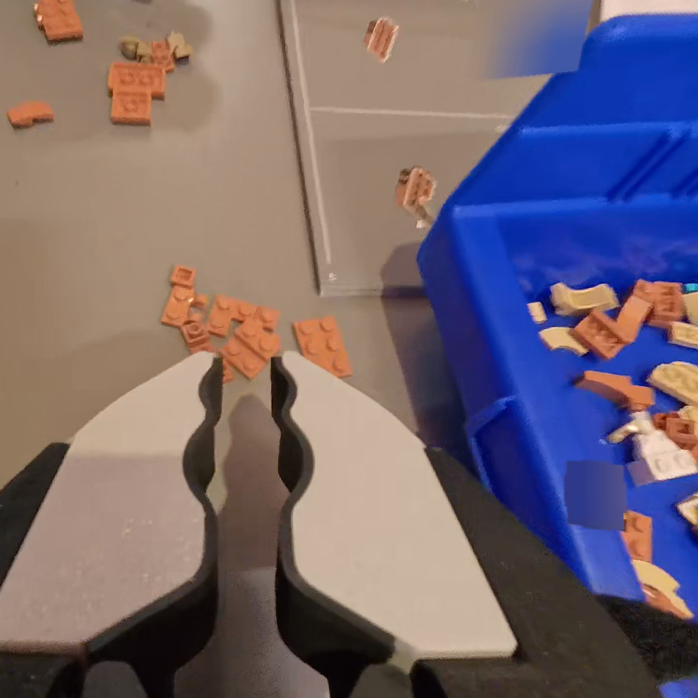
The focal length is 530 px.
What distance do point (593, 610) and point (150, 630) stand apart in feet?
0.188

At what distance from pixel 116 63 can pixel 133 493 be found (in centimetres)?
22.1

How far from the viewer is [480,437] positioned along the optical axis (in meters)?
0.162

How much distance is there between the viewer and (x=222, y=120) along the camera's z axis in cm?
23.4

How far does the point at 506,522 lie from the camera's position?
0.085 m

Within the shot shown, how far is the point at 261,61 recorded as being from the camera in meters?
0.256

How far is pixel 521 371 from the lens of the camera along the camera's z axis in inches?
5.94

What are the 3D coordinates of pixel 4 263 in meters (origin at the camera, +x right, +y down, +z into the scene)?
(-0.127, -0.031, 0.176)

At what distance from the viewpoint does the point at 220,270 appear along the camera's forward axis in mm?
200

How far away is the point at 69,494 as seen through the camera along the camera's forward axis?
0.075 metres

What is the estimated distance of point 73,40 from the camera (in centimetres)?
23.2

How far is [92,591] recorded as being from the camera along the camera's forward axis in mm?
61

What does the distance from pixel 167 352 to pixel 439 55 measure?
20.3 cm

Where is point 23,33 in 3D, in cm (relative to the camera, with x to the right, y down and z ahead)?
(-14.8, -14.1, 22.7)

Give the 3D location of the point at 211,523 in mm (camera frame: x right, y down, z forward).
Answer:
(-21, 27, 75)
